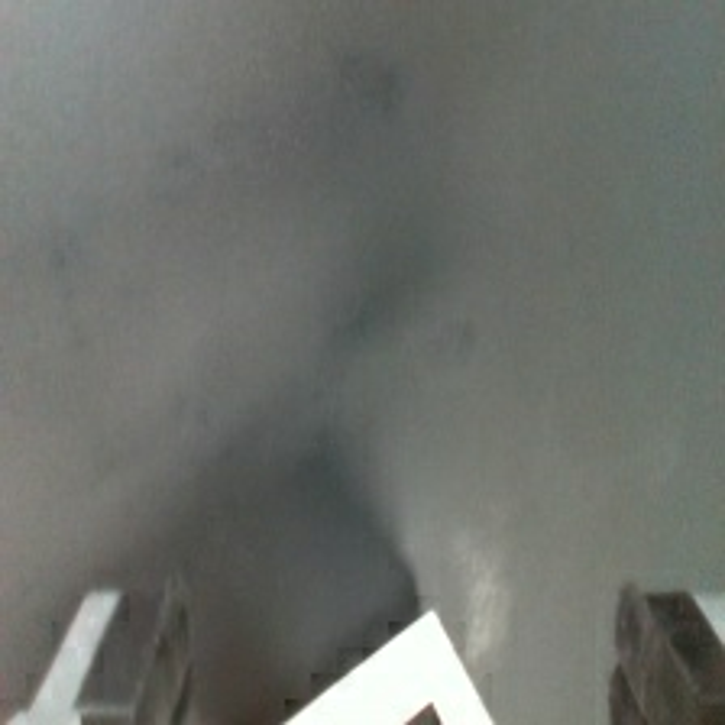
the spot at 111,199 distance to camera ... 10 centimetres
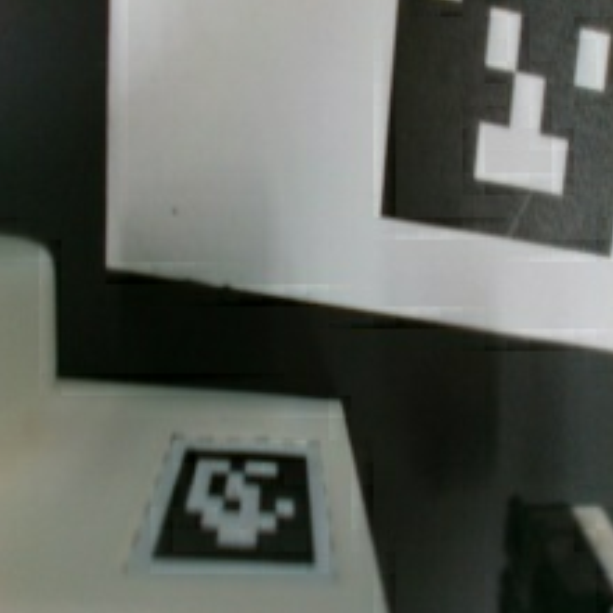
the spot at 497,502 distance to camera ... 10 centimetres
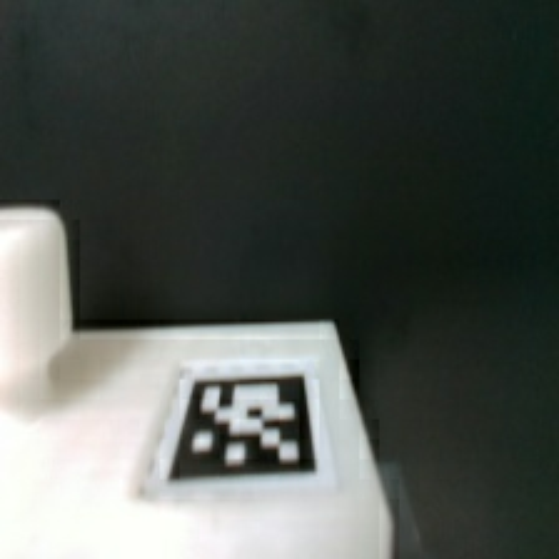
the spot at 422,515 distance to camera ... 10 centimetres
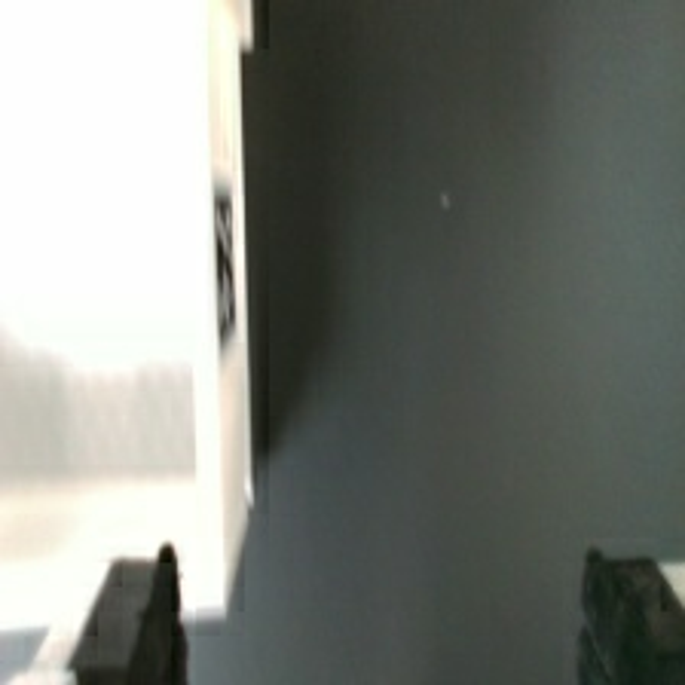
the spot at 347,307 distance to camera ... 15 centimetres
